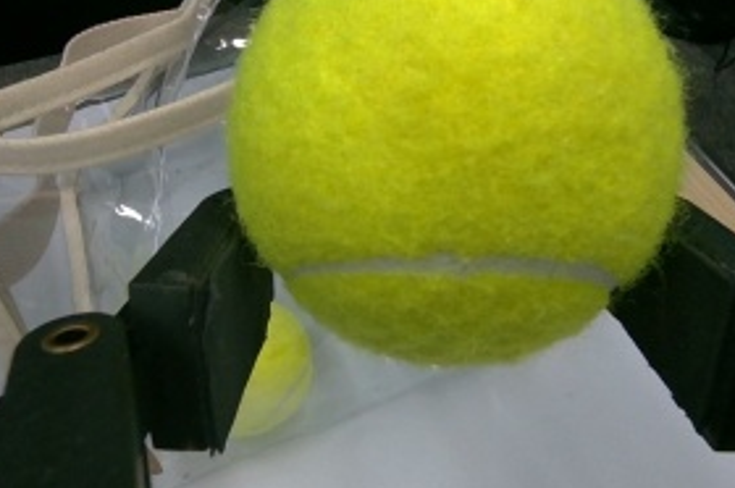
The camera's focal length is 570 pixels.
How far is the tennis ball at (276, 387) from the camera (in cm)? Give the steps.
Physical size ≈ 5.4 cm
Edge pixels: (263, 431), (298, 321)
Size in pixels = √((298 − 263)² + (431 − 321)²) = 115 px
Distance from the camera = focal length × physical size ÷ size in pixels = 570 × 5.4 ÷ 115 = 26.8 cm
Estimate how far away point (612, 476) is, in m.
0.293
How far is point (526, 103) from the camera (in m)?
0.057
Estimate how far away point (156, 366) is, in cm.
7.0
